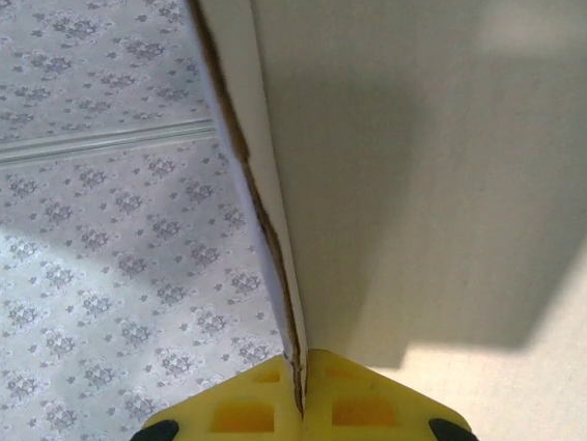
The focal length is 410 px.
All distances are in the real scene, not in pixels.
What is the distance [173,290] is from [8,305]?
11.17 inches

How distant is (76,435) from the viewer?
0.641 meters

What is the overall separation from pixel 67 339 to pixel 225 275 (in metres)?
0.283

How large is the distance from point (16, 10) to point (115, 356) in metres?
0.509

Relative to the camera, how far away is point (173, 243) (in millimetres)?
713

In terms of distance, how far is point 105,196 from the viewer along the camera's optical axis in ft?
2.416

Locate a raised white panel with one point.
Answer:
[432, 181]

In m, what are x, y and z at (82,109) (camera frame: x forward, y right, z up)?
(0.674, -0.351, 0.185)

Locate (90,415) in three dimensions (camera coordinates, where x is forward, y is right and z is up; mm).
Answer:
(648, -326, -313)

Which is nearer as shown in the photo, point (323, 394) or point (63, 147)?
point (323, 394)

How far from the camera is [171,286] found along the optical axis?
2.281 feet

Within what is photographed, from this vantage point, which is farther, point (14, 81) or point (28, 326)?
point (28, 326)

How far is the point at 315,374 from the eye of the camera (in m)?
0.081

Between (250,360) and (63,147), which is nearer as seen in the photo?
(250,360)

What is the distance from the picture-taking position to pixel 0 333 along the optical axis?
68.0cm

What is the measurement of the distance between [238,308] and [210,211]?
0.179m

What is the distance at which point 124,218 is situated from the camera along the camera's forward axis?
0.726 meters

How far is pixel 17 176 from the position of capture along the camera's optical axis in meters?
0.749
